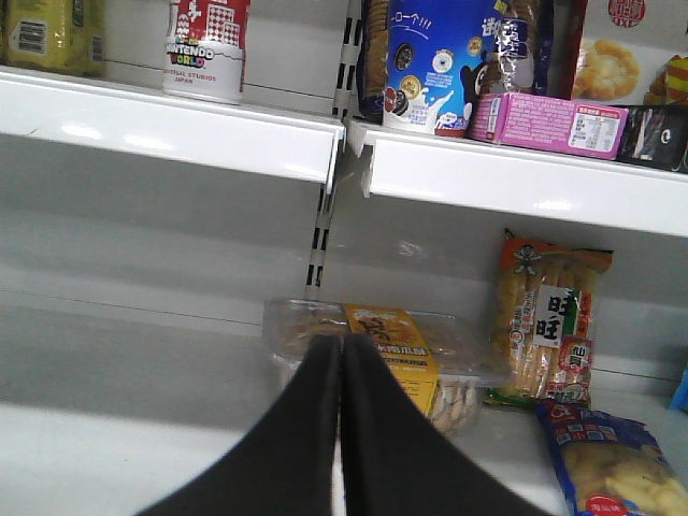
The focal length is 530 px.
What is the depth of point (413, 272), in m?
0.67
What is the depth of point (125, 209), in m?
0.64
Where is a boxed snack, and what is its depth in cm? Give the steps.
Position in the image: (578, 128)
Endpoints: (477, 113), (621, 134)
Span in pixels = sqrt((621 - 477)**2 + (134 - 113)**2) = 146 px
True span ~ 9.8 cm
Depth = focal length * true span / span in pixels = 530 * 9.8 / 146 = 35.6 cm
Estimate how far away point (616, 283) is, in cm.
67.9
